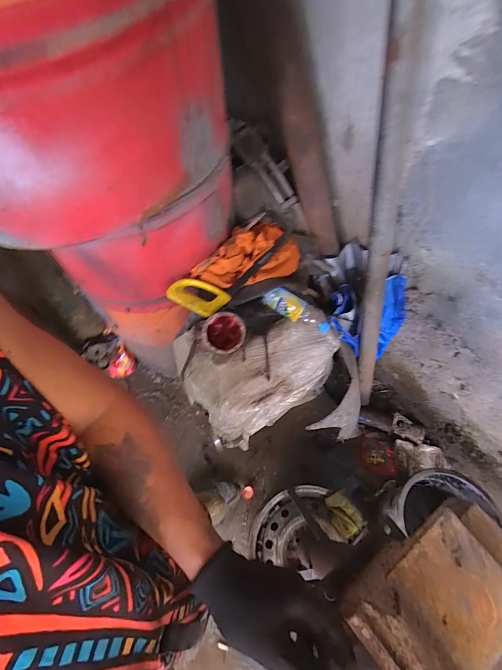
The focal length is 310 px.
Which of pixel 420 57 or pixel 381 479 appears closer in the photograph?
pixel 420 57

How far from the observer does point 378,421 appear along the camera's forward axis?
1257mm

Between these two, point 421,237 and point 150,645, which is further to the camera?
point 421,237

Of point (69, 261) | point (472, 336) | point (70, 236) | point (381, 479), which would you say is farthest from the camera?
point (381, 479)

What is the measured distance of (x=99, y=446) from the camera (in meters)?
0.32

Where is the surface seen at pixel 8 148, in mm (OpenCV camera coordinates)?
(-323, -249, 419)

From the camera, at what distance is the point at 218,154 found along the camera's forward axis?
2.193 feet

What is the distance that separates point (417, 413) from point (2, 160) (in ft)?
4.64

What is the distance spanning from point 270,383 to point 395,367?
0.63 metres

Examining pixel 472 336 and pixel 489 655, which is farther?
pixel 472 336

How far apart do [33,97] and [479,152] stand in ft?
2.50

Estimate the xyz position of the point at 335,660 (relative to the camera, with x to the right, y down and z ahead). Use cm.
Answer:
(7.9, 30.6, 29.6)

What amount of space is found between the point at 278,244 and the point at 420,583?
76.4 cm

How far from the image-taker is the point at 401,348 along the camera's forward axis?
45.06 inches

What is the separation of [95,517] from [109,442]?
0.07m

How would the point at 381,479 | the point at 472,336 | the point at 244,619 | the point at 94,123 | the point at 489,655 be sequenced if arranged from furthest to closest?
the point at 381,479 > the point at 472,336 > the point at 94,123 > the point at 489,655 > the point at 244,619

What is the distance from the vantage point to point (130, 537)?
1.052 feet

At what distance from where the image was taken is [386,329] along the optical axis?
42.24 inches

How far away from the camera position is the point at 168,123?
0.51 meters

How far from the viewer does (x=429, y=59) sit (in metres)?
0.59

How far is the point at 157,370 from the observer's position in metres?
1.37

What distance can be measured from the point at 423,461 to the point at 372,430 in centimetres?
22.0

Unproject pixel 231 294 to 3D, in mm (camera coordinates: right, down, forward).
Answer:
(-53, -109, 849)
